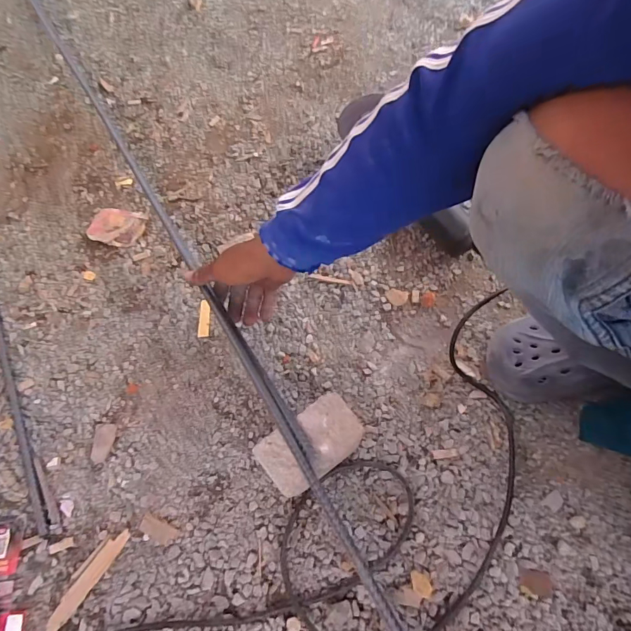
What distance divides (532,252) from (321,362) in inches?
13.87

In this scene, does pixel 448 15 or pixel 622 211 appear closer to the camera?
pixel 622 211

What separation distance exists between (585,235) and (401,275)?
406 mm

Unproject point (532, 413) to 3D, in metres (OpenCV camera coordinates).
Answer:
(0.263, 0.119, 0.501)

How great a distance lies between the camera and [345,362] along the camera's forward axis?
0.547 m

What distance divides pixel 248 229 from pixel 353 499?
0.422 meters

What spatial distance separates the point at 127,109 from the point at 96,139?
86 mm

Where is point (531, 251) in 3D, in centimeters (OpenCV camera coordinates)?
(11.9, -3.5, 22.7)

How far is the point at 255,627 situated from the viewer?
422mm

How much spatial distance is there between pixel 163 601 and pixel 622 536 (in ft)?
1.621

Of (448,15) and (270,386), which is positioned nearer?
(270,386)

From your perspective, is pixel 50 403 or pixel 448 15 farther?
pixel 448 15

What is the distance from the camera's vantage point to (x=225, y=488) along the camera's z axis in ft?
1.607

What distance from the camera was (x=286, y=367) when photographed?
54.9cm

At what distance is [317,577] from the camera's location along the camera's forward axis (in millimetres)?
440

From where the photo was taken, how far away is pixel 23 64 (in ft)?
2.812

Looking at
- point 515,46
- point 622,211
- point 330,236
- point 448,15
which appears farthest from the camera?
point 448,15

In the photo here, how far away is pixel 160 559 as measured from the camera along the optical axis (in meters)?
0.455

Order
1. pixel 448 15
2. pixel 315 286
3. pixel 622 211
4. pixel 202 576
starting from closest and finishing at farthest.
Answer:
pixel 622 211 → pixel 202 576 → pixel 315 286 → pixel 448 15

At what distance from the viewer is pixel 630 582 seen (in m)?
0.422

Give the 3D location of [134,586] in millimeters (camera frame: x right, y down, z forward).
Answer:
(-195, 292, 445)

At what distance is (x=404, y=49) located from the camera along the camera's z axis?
0.834 m

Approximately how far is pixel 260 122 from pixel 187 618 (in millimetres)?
757
